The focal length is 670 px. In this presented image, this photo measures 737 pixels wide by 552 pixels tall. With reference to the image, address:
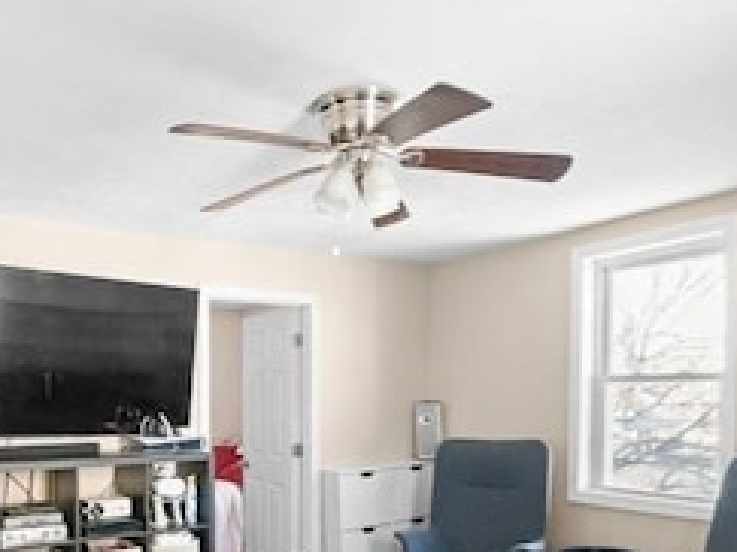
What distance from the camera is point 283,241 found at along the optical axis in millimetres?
4143

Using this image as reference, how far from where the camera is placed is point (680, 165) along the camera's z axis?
3251 millimetres

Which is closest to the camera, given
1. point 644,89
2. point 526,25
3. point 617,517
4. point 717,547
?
point 526,25

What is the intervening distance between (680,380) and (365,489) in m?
1.86

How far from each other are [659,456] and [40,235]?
3540 mm

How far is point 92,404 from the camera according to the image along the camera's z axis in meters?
3.18

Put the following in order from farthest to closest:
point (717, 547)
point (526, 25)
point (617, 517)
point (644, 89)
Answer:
point (617, 517) > point (717, 547) > point (644, 89) > point (526, 25)

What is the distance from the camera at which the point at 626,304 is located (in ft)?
13.9

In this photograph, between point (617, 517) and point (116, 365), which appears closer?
point (116, 365)

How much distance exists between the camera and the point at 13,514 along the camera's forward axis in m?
2.72

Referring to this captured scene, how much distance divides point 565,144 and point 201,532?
241 cm

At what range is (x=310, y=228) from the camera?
3.89 meters

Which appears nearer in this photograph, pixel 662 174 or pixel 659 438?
pixel 662 174

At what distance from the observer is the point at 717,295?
389cm

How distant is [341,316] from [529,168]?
2574 millimetres

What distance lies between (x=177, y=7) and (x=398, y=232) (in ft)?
8.04

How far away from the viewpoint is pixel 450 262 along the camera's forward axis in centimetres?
501

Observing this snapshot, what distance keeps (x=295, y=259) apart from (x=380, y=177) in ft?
7.52

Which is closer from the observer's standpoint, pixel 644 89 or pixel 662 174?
pixel 644 89

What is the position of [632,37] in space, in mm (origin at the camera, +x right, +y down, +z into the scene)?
(658, -586, 2141)

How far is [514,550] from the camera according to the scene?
352 cm

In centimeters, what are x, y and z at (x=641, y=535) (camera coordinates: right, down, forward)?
(145, 147, 382)

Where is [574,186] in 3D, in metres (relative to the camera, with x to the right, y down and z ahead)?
(0.87, -0.34, 3.43)
